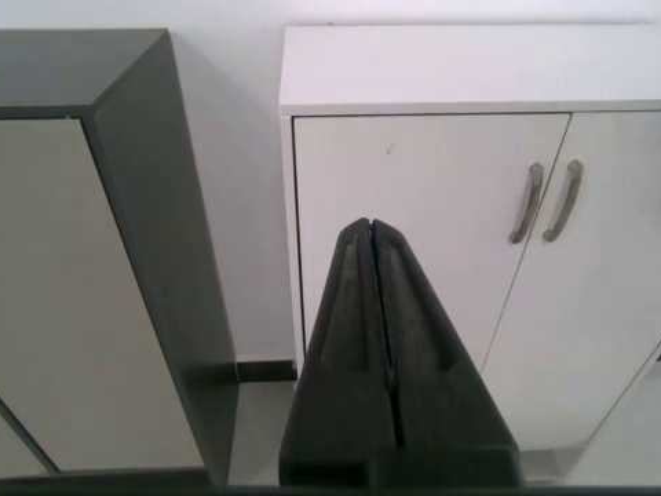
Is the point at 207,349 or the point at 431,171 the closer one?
the point at 431,171

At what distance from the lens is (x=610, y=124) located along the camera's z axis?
46.0 centimetres

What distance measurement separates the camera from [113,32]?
2.169 feet

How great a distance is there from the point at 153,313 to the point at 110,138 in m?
0.239

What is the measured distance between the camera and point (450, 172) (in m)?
0.482

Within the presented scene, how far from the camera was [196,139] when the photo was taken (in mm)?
783

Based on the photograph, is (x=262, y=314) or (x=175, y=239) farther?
(x=262, y=314)

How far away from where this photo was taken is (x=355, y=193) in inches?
19.34

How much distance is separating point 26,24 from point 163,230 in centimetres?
37.0

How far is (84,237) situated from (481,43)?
1.818 feet

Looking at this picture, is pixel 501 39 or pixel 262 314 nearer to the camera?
pixel 501 39

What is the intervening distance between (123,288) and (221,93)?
0.357 meters

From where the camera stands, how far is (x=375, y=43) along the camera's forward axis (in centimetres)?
60.6

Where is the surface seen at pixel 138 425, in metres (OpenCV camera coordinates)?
(-0.326, 0.300, 0.766)

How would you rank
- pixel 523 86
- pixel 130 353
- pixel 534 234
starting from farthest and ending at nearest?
pixel 130 353 > pixel 534 234 > pixel 523 86

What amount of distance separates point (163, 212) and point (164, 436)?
418mm

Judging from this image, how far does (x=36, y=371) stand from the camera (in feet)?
2.175

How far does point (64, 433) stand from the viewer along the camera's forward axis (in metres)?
0.774

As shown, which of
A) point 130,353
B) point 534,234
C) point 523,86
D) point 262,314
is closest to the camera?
point 523,86

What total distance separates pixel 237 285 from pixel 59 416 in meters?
0.400

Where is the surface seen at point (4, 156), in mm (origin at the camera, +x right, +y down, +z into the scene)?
(-323, -91, 451)

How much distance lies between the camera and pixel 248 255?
94.5 centimetres

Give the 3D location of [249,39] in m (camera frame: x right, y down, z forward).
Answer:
(-0.123, -0.316, 0.691)
